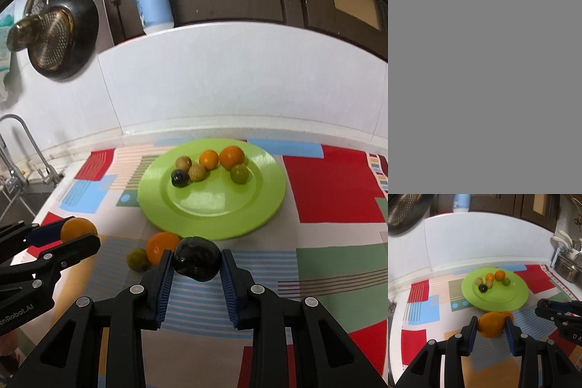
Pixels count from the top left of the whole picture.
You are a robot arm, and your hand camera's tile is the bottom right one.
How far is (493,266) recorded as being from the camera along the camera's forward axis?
1.278 feet

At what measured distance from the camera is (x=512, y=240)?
348 mm

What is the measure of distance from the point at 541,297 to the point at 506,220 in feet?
1.078

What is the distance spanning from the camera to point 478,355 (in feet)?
0.503

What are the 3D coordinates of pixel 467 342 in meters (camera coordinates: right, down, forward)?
(-0.017, 0.045, 0.071)

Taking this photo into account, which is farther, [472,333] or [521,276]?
[521,276]

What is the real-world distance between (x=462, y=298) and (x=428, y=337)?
0.149m

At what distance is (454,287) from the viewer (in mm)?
305

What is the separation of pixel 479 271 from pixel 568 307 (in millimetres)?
315

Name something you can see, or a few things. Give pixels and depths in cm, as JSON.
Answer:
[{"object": "yellow-orange fruit", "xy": [490, 324], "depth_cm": 10.0}, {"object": "patterned cloth", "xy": [422, 311], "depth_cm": 22.3}]

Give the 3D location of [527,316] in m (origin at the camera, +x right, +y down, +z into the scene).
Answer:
(0.119, 0.070, 0.231)

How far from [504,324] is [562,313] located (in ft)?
0.297

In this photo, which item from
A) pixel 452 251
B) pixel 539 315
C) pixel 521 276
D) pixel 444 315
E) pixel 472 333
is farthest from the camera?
pixel 521 276

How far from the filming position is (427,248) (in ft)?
0.827

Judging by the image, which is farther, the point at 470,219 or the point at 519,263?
the point at 519,263

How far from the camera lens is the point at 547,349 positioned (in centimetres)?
5.0

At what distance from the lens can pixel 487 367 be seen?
5.26 inches

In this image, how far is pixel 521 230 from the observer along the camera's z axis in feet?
1.042
